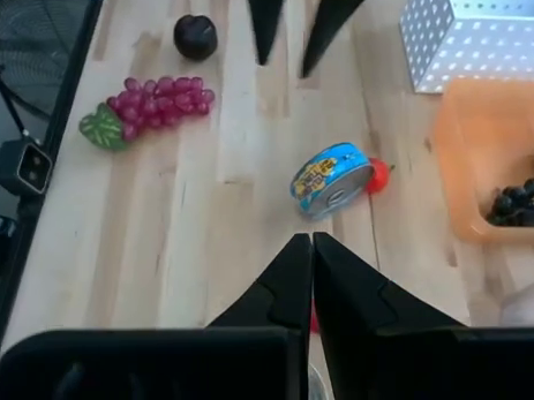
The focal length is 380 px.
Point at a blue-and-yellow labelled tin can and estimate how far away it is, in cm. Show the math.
Pixel: (332, 179)
Edges: (299, 203), (365, 154)
Span in pixels = sqrt((365 - 299)^2 + (203 - 154)^2) = 82 px
Actual span ≈ 7.9 cm
Distance = focal length * actual span / span in pixels = 380 * 7.9 / 82 = 36.6 cm
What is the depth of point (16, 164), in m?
0.368
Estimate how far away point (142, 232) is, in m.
0.399
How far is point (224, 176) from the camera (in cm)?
43.4
